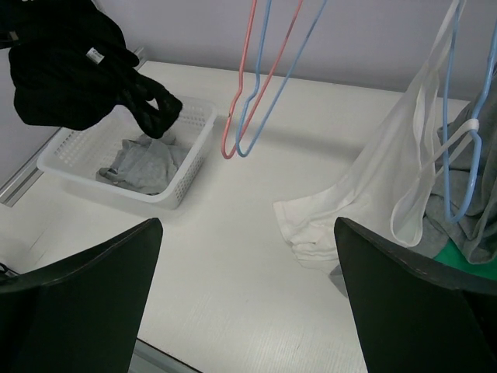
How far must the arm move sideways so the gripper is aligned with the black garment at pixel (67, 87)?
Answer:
left by 25.9 centimetres
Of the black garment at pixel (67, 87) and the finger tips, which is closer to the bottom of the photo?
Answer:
the finger tips
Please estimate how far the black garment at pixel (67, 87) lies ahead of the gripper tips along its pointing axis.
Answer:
around 30.5 centimetres
